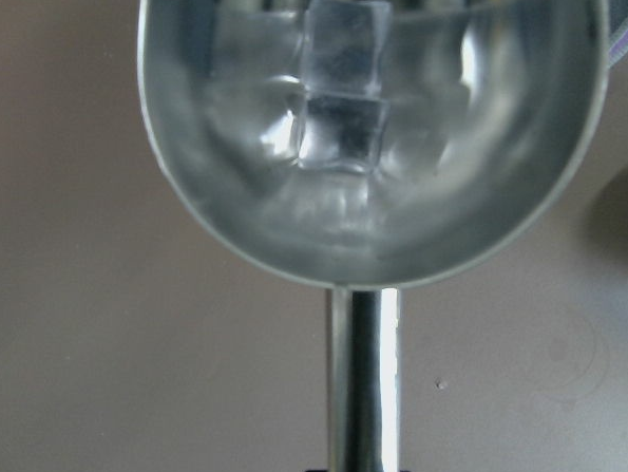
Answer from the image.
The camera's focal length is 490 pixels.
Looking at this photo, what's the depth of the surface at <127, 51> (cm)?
28.8 cm
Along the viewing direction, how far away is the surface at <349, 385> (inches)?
4.0 in
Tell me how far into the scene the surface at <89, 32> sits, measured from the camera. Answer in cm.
28.4 cm
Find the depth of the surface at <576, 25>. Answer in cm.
11.6 cm
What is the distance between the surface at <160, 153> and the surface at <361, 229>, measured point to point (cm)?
5.1 cm
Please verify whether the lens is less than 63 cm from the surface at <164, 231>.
Yes
